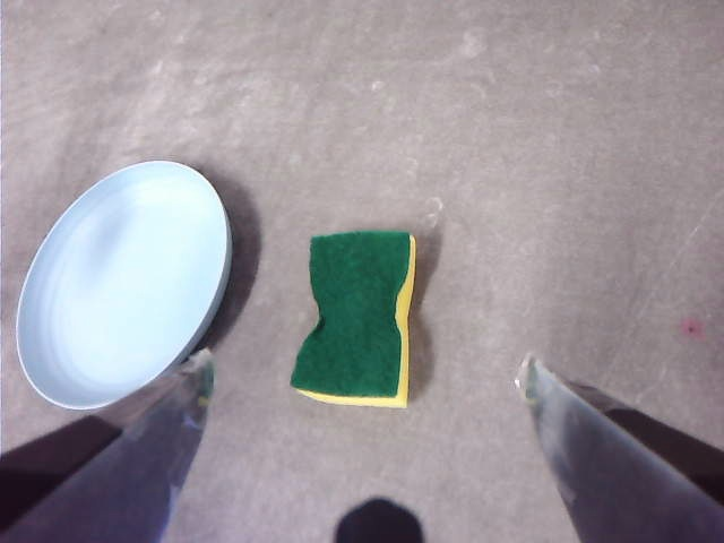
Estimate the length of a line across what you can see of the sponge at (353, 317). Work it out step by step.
Physical span ≈ 10.4 cm
Edges: (348, 404), (358, 232)
Span in the image = √((358 − 348)² + (404 − 232)²) = 172 px
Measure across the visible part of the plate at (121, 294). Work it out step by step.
Physical span ≈ 19.6 cm
Edges: (49, 398), (199, 173)
Span in the image = √((199 − 49)² + (398 − 173)²) = 270 px
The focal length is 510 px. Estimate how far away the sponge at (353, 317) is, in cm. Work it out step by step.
Distance from the camera = focal length × physical span ÷ span in the image = 510 × 10.4 ÷ 172 = 30.8 cm
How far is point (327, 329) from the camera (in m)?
0.31
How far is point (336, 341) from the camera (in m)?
0.30
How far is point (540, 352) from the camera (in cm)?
28.8
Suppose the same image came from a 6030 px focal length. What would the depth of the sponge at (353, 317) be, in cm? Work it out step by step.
Distance from the camera = focal length × physical span ÷ span in the image = 6030 × 10.4 ÷ 172 = 364.6 cm
